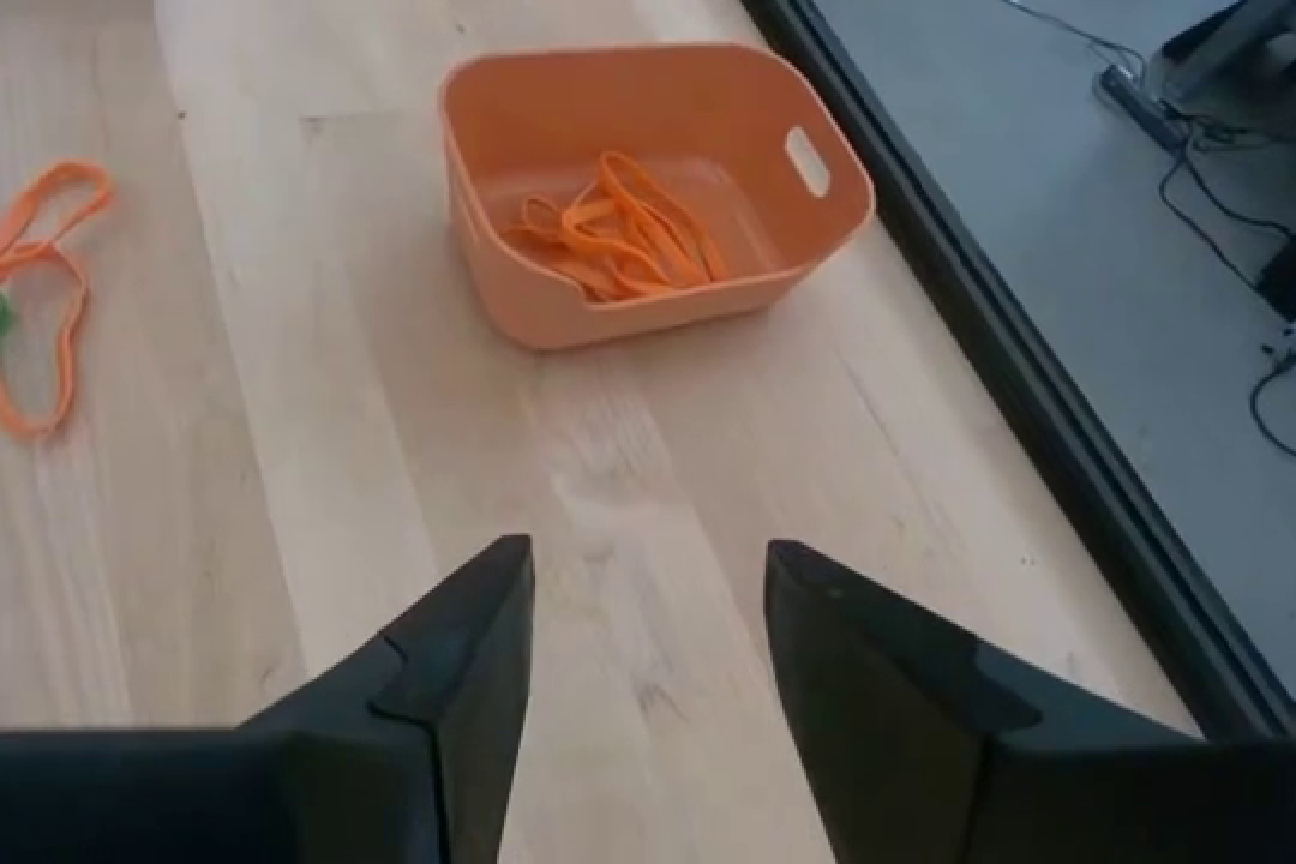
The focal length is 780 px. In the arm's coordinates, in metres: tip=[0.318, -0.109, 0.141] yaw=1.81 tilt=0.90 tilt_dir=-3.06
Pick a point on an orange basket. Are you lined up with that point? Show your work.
Orange basket: at (706, 109)
Where the gripper would land if lowered straight down: (521, 736)
Offset right in the picture ≈ 0.066 m
Offset up in the picture ≈ 0.250 m
Picture right, in the arm's axes = (cos(yaw), sin(yaw)) = (cos(1.81), sin(1.81)) = (-0.237, 0.972)
Picture up, in the arm's axes = (-sin(yaw), cos(yaw)) = (-0.972, -0.237)
Move = offset right × picture right + offset up × picture up = 0.066 × (-0.237, 0.972) + 0.250 × (-0.972, -0.237) = (-0.259, 0.005) m
Goal = tip + move = (0.318, -0.109) + (-0.259, 0.005) = (0.059, -0.104) m
Distance to move = √((-0.259)² + 0.005²) = 0.259 m
Lined up (within 0.02 m)? 0.259 ≥ 0.02, so no
